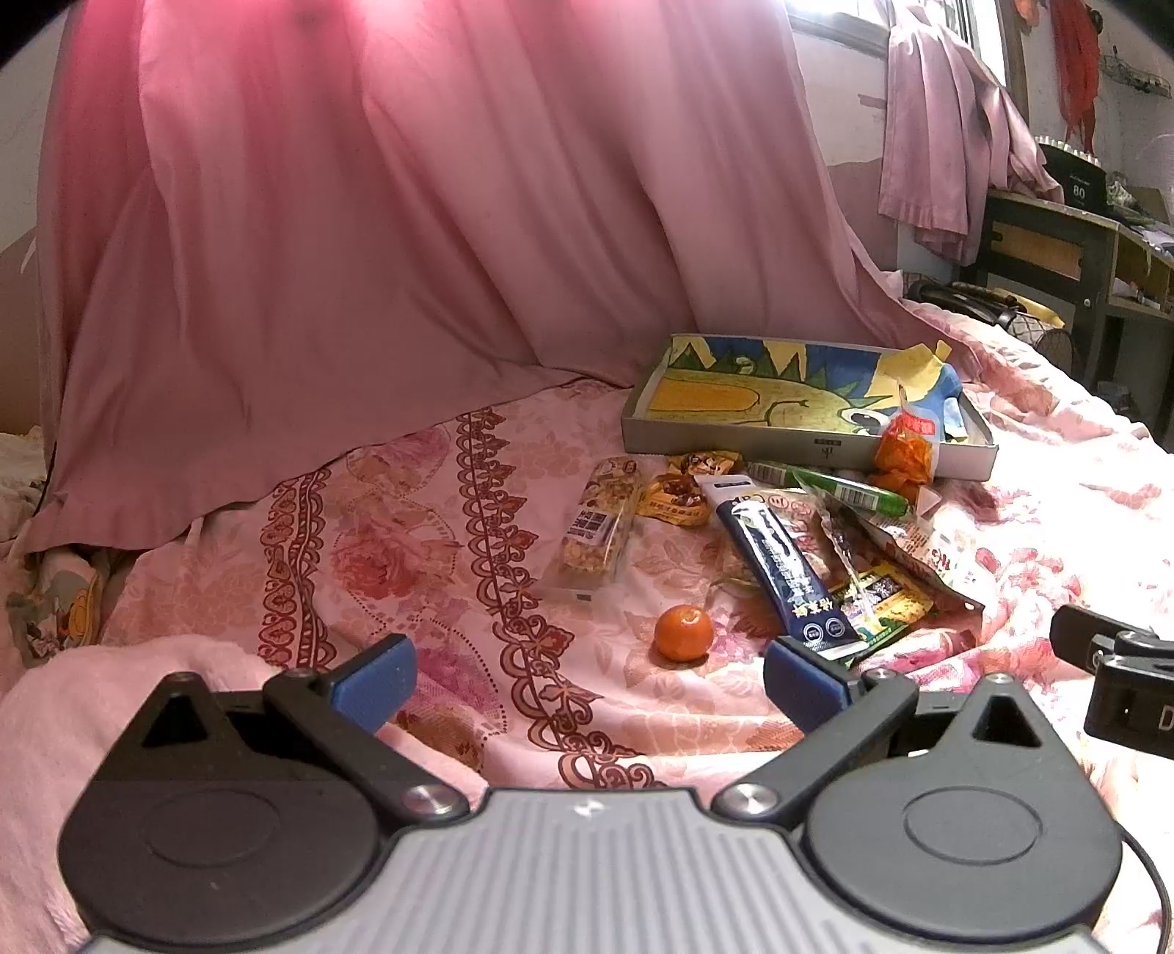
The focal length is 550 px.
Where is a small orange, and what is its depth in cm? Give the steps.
Location: (683, 633)
Endpoints: (654, 633), (713, 633)
Size in the image = 713 − 654 = 59 px
True size ≈ 3.3 cm
Distance from the camera = focal length × true size ÷ size in the image = 550 × 3.3 ÷ 59 = 30.8 cm
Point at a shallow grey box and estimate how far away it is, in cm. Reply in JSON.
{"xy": [733, 440], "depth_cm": 44.8}
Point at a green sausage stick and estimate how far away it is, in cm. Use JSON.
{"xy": [836, 486], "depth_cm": 39.3}
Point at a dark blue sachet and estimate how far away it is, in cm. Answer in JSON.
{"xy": [783, 566], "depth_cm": 31.2}
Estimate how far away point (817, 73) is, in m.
0.61
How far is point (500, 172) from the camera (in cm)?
50.5
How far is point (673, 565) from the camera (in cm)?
35.9
